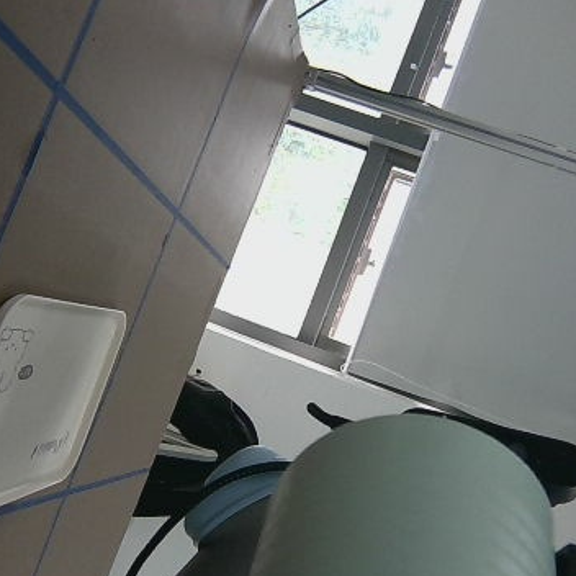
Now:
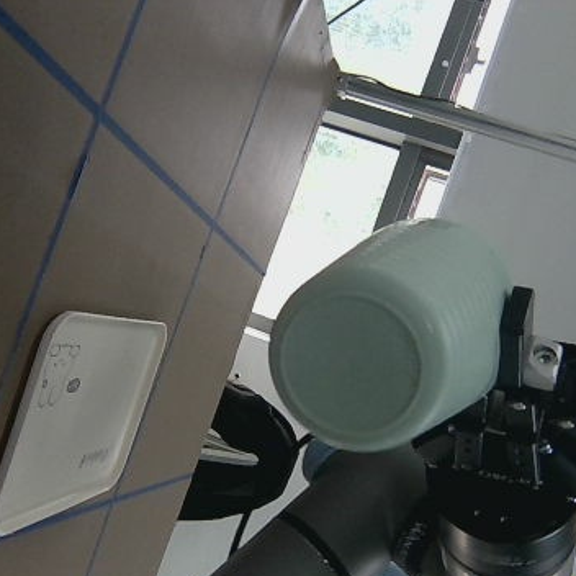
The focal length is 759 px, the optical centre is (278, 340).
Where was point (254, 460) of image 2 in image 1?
[214, 456]
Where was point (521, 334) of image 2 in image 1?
moved
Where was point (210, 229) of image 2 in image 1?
[173, 218]
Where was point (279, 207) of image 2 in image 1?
[244, 199]
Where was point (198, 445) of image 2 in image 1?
[156, 440]
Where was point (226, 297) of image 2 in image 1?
[189, 289]
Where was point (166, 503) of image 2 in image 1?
[121, 498]
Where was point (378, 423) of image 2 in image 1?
moved
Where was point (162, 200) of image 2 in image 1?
[123, 185]
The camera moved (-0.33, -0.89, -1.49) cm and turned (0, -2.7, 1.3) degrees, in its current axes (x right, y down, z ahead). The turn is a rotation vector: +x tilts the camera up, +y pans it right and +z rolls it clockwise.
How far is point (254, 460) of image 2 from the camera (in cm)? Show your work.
Match in image 1: (214, 456)
Lens distortion: small
Without the rotation = (214, 456) rotated by (0, 2.7, -1.3) degrees = (253, 457)
Shift in y = 457 - 460 = -3 px, too small to triangulate
Depth ≈ 212.4 cm
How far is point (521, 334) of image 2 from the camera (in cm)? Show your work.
Match in image 1: it moved, so can't triangulate
Depth ≈ 31.5 cm
